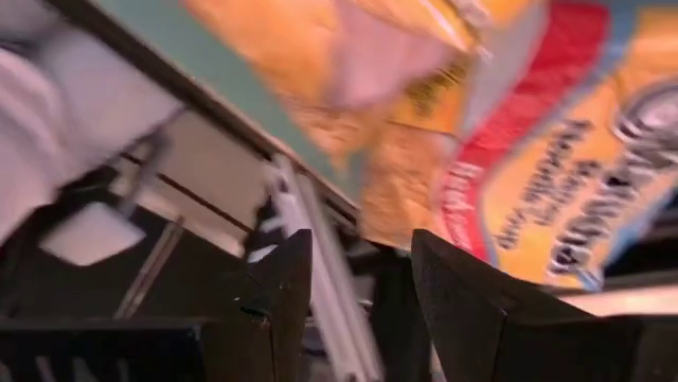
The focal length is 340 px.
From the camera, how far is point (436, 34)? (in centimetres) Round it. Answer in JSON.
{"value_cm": 13}
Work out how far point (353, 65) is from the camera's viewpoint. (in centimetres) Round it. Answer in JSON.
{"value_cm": 15}
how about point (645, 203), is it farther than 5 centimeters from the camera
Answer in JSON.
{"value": true}
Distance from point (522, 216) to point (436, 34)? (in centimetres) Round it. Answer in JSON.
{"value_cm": 8}
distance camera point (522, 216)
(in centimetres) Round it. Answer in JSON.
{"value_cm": 14}
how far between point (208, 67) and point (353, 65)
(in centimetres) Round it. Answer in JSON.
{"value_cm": 7}
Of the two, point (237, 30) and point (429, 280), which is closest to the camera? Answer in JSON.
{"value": "point (429, 280)"}
